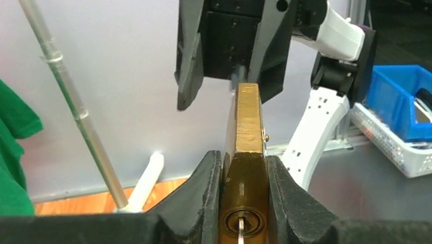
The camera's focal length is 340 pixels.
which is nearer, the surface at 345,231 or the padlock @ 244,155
Pretty sure it's the surface at 345,231.
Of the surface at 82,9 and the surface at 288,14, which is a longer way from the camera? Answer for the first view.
The surface at 82,9 is farther.
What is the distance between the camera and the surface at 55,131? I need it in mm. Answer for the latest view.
It's 782 mm away.
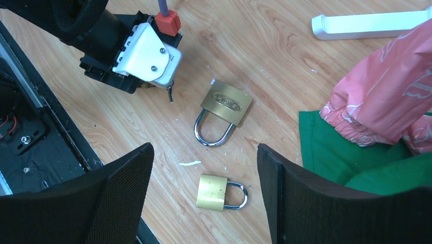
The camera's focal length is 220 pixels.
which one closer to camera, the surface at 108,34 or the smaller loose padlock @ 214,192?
That would be the surface at 108,34.
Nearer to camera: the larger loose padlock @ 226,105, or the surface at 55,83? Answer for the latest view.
the larger loose padlock @ 226,105
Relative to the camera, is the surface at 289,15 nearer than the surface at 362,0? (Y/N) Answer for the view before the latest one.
Y.
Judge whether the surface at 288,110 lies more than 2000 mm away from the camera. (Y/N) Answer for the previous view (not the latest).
N.
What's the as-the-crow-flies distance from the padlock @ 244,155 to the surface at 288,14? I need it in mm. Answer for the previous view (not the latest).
About 141 mm, straight-line.
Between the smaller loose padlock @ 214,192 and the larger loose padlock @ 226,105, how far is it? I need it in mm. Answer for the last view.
I'd say 129 mm.
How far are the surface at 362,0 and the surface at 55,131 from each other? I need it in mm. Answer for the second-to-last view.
~729 mm
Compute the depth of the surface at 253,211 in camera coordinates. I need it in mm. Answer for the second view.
The depth is 314 mm.
